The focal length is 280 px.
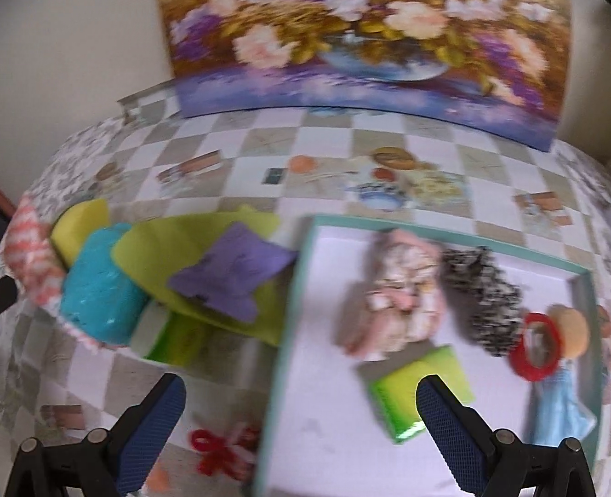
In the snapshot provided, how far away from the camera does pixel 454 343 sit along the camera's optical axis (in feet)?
0.622

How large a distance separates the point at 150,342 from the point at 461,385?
20.8cm

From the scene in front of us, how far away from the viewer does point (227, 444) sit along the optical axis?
0.503ft

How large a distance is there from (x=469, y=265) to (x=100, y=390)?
13.37 inches

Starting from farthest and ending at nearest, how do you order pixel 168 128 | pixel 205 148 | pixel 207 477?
pixel 168 128 > pixel 205 148 > pixel 207 477

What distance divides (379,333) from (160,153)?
380 millimetres

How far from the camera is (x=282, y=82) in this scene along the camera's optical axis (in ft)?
1.148

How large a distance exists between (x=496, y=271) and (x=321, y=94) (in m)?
0.318

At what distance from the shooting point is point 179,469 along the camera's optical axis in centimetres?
15.7

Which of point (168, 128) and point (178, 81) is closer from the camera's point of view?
point (178, 81)

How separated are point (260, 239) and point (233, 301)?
69mm

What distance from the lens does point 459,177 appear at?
27.9 cm

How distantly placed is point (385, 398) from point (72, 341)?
1.054ft

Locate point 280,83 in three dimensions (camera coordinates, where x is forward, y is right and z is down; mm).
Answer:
(351, -33, -237)

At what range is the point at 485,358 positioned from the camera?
180 millimetres

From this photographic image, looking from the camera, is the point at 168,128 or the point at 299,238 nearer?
the point at 299,238

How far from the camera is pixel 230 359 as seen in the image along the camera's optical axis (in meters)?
0.205

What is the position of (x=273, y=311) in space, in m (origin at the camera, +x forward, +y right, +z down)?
(0.219, -0.025, 0.050)

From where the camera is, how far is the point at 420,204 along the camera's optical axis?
26.3cm

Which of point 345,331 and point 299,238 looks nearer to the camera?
point 345,331

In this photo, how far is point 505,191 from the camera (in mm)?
266

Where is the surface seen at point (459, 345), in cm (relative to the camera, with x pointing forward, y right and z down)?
(18.8, 12.2, 7.2)

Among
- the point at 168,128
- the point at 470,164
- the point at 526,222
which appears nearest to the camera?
the point at 526,222
